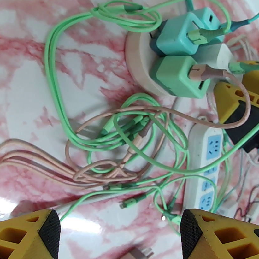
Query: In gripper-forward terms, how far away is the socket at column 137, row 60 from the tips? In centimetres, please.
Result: 15.1 cm
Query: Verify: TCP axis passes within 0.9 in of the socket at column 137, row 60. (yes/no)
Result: no
